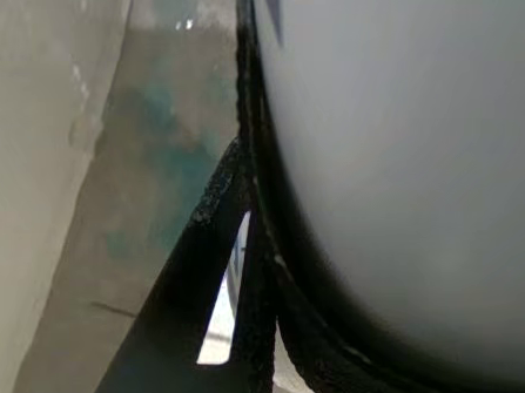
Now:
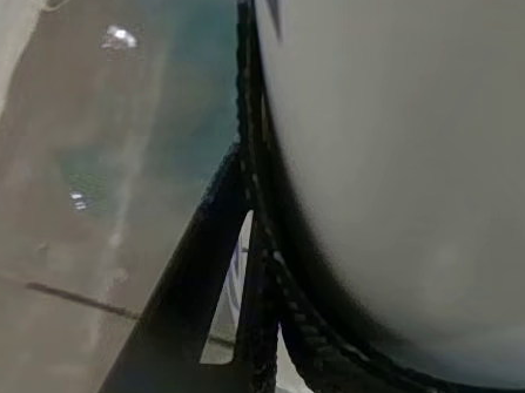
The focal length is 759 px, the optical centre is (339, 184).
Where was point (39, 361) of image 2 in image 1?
[98, 345]
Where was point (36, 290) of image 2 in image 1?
[95, 308]
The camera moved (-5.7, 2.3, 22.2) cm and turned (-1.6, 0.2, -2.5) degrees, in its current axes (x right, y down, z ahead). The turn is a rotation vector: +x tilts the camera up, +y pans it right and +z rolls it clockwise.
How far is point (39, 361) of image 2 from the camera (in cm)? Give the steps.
In image 1: (98, 345)
Lens distortion: small
Without the rotation = (98, 345) rotated by (1.6, -0.2, 2.5) degrees = (90, 313)
Parallax in x = 90 - 39 = 51 px
Pixels from centre = 90 - 339 = -249 px
Depth = (focal length · move right - pixels from centre · move ahead) / parallax = (759 · (-5.7) - (-249) · 22.2) / 51 = (-4326.3 - (-5527.8)) / 51 = 1201.5 / 51 = 23.6 cm
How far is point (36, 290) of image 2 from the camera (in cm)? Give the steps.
In image 1: (95, 308)
Lens distortion: small
Without the rotation = (95, 308) rotated by (1.6, -0.2, 2.5) degrees = (88, 276)
Parallax in x = 88 - 36 = 52 px
Pixels from centre = 88 - 339 = -251 px
Depth = (focal length · move right - pixels from centre · move ahead) / parallax = (759 · (-5.7) - (-251) · 22.2) / 52 = (-4326.3 - (-5572.2)) / 52 = 1245.9 / 52 = 24.0 cm
